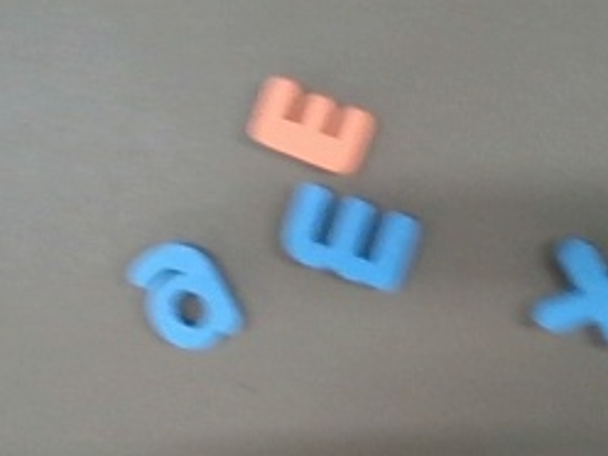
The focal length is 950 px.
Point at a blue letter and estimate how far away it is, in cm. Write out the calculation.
Pixel: (368, 248)
Edges: (285, 216), (413, 259)
Apparent size = sqrt((413 - 285)^2 + (259 - 216)^2) = 135 px
Real size: about 4.1 cm
Distance from the camera = focal length * real size / apparent size = 950 * 4.1 / 135 = 28.9 cm
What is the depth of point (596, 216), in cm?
29.2
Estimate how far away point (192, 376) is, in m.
0.302
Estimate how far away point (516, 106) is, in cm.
28.8
